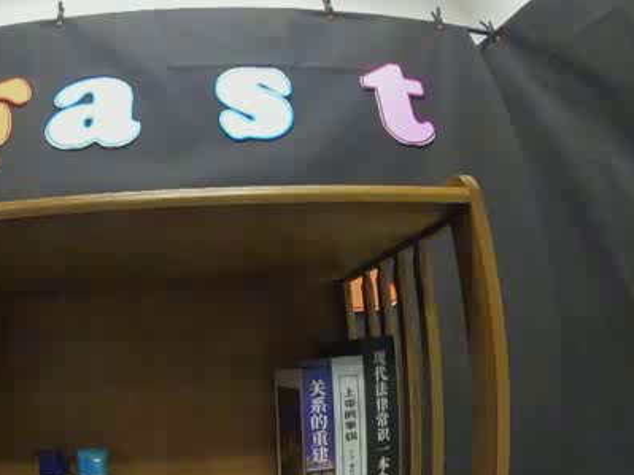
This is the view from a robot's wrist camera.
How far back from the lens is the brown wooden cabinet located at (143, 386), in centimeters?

64cm

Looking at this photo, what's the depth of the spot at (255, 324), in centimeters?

71cm

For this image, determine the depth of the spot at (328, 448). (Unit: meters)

0.50m

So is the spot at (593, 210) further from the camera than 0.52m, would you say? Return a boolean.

True

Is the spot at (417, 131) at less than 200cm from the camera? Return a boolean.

True

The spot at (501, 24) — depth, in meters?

1.76m

